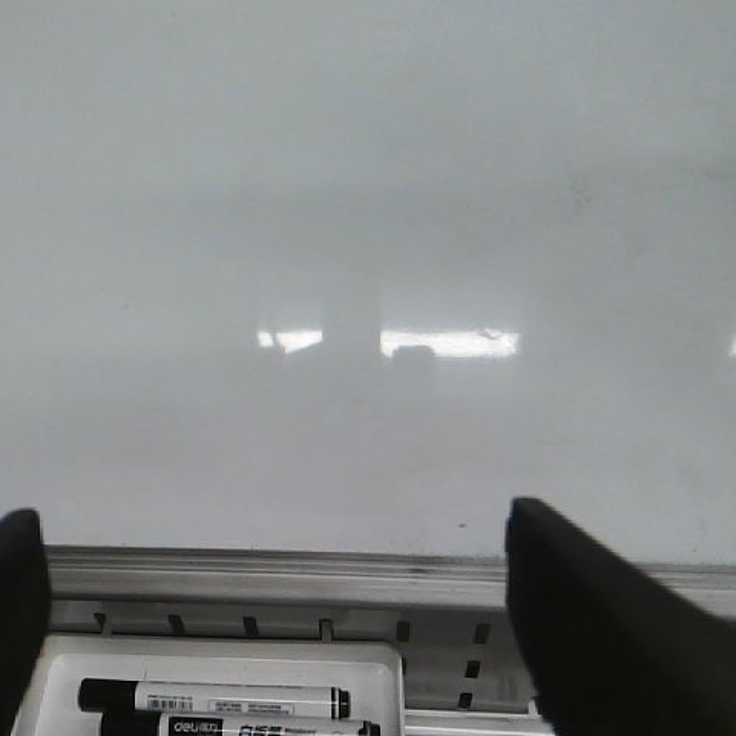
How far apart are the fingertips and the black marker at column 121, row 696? The fingertips are 33.2 centimeters from the black marker at column 121, row 696.
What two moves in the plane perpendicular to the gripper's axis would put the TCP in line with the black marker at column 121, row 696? In the end effector's frame, pointing the fingers straight at the black marker at column 121, row 696 calls for a shift of 8.1 centimeters left and 24.1 centimeters down.
